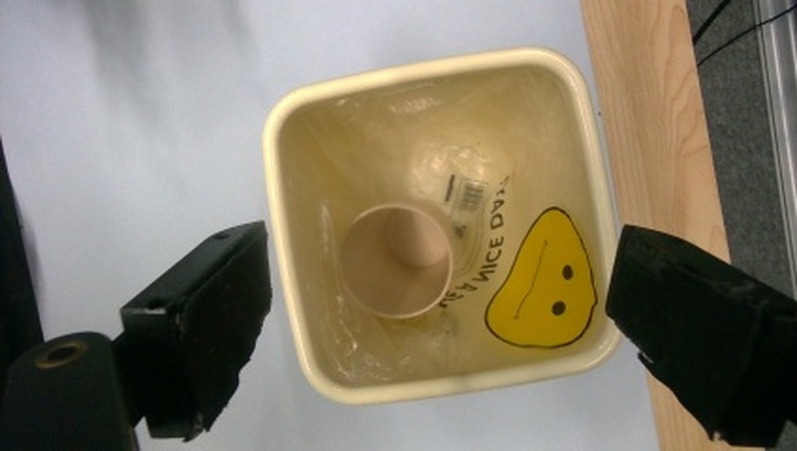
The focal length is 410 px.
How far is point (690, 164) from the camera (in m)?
0.358
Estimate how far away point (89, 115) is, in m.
0.343
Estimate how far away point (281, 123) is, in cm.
19.6
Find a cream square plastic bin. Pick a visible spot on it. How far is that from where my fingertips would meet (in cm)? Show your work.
Where the fingertips would meet: pixel (430, 249), depth ~ 11.2 cm
Cream square plastic bin: pixel (461, 134), depth ~ 29.0 cm
Ahead = object depth - fingertip depth = 29.0 - 11.2 = 17.8 cm
Right of the fingertips ~ 3.6 cm
Down from the fingertips ~ -7.1 cm
Straight-line distance = sqrt(ahead**2 + right**2 + down**2) = sqrt(17.8**2 + 3.6**2 + (-7.1)**2) = 19.5 cm
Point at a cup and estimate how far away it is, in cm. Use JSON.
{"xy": [380, 284], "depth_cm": 25.7}
